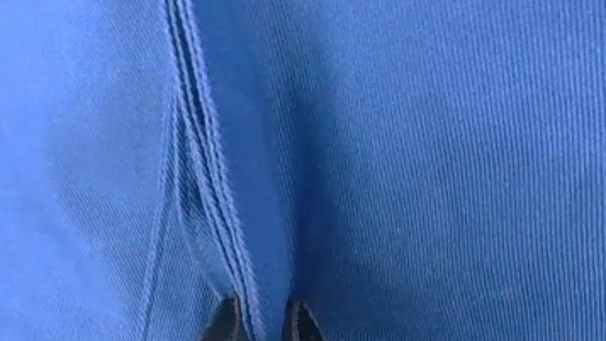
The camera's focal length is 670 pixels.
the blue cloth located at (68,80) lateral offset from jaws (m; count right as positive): -0.046
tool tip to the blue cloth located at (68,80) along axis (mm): 43
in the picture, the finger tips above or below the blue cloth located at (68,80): below
